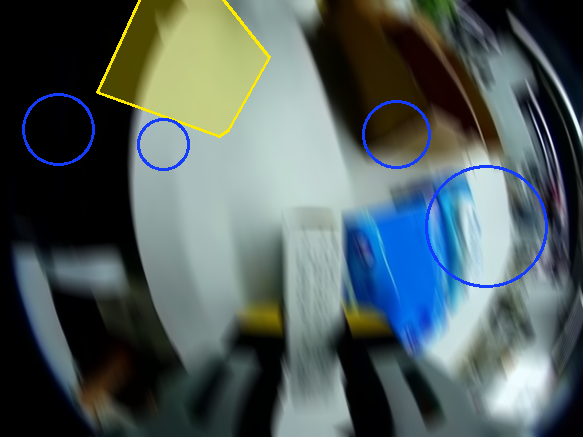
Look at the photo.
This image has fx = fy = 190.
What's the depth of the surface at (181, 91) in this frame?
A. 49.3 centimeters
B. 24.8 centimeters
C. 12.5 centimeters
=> C. 12.5 centimeters
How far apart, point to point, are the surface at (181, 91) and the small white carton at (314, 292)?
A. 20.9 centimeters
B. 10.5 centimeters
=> A. 20.9 centimeters
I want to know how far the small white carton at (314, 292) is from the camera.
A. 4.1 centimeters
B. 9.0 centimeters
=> B. 9.0 centimeters
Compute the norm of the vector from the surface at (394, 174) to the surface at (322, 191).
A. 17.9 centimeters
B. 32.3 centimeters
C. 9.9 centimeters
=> C. 9.9 centimeters
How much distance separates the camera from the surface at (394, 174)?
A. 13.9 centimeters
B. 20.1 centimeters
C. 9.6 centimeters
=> B. 20.1 centimeters
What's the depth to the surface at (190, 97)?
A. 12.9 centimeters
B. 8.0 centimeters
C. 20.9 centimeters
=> A. 12.9 centimeters
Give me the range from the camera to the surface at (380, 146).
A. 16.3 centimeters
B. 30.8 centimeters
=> A. 16.3 centimeters
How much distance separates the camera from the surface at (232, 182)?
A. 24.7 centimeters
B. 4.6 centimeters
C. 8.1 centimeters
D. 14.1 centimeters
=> D. 14.1 centimeters
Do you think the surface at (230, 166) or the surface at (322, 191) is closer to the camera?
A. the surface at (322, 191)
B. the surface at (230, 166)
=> B. the surface at (230, 166)
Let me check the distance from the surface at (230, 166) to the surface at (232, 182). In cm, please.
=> 1.4 centimeters
